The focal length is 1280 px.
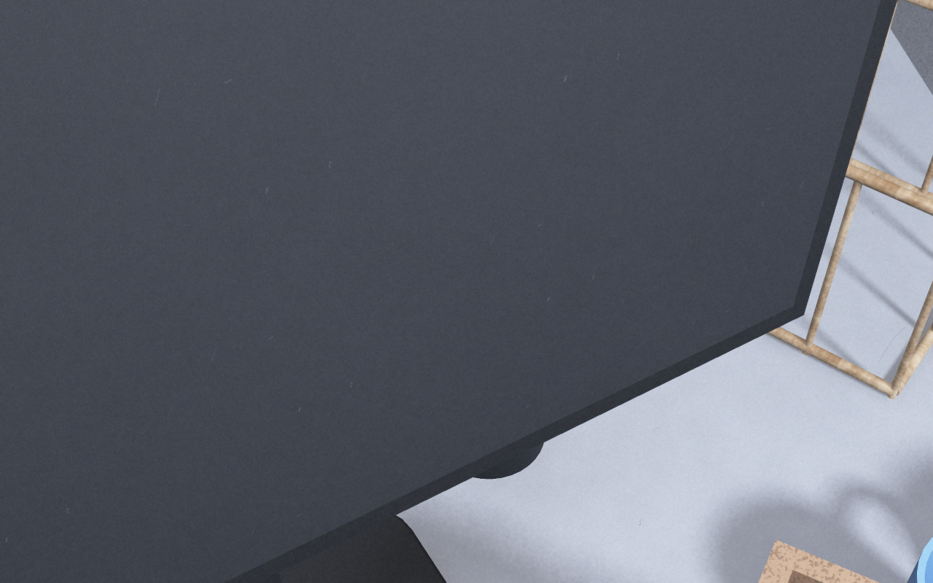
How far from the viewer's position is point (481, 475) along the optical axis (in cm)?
64.6

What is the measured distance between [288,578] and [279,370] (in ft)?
0.792

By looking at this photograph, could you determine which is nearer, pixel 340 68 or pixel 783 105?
pixel 340 68

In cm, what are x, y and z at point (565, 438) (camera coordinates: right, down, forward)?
(5.2, 7.6, 66.5)

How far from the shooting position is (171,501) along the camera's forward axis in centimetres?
39.6

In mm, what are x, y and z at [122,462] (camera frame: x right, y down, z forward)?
(-100, 50, 372)

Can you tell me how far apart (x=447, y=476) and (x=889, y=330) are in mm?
347

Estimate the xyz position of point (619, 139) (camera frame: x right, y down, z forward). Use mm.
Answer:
(47, -47, 395)

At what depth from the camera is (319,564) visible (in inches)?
23.63

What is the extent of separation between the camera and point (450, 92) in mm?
343

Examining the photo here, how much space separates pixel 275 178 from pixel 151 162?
0.117 ft

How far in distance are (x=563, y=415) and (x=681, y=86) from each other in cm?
14.8

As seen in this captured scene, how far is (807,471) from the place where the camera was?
25.68 inches

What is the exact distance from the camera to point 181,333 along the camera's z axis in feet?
1.147

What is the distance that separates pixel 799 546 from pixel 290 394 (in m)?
0.329

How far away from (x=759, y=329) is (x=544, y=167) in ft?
0.595

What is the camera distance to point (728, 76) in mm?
404

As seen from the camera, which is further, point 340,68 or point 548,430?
point 548,430

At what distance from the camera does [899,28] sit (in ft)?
6.711

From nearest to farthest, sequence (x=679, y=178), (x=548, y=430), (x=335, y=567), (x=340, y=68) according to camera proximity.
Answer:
1. (x=340, y=68)
2. (x=679, y=178)
3. (x=548, y=430)
4. (x=335, y=567)

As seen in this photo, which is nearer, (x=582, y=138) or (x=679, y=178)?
(x=582, y=138)

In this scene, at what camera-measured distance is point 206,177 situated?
0.318 m

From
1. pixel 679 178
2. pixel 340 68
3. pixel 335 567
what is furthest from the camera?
pixel 335 567
